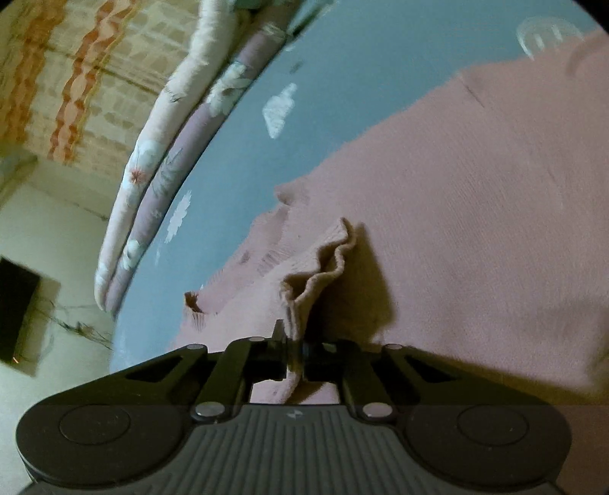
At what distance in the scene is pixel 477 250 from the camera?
97 mm

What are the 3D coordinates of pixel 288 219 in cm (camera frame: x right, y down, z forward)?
(-0.6, -3.4, 22.4)

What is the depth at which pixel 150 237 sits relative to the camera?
961 millimetres

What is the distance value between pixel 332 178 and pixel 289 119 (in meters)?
0.17

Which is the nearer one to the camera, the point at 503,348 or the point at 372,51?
the point at 503,348

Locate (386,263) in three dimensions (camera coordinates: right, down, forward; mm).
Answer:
(44, 1, 133)

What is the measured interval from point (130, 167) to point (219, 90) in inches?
16.64

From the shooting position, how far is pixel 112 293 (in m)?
1.22

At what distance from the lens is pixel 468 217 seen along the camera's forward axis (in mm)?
104

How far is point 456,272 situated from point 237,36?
766 millimetres

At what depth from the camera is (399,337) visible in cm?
11.4

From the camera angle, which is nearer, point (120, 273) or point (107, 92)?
point (120, 273)

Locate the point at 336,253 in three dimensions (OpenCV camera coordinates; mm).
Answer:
(20, -5, 139)

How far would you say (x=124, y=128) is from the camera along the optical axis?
1.86 m

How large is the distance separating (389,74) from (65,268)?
241.2 centimetres

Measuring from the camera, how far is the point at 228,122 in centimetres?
62.3

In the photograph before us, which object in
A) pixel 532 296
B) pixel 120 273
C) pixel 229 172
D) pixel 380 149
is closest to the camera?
pixel 532 296

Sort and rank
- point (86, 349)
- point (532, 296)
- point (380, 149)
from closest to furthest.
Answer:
point (532, 296)
point (380, 149)
point (86, 349)

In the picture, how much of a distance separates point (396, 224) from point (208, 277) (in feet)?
0.86

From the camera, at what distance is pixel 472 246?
0.10 metres

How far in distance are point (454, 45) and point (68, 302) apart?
2.35m

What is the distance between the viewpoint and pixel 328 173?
19.7 centimetres

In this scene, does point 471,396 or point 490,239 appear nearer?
point 471,396
